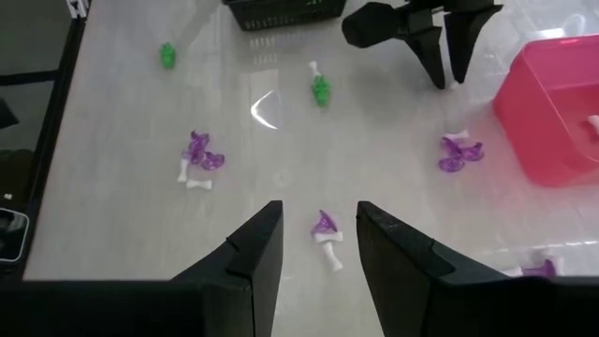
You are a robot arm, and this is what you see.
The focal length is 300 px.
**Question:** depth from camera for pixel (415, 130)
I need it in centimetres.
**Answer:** 31.6 centimetres

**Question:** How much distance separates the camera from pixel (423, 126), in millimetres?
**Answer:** 317 millimetres

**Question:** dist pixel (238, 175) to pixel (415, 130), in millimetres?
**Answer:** 187 millimetres

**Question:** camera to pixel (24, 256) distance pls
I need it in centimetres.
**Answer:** 27.4 centimetres

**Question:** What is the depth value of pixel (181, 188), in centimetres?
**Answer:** 29.9 centimetres

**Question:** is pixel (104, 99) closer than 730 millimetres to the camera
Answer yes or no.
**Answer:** Yes

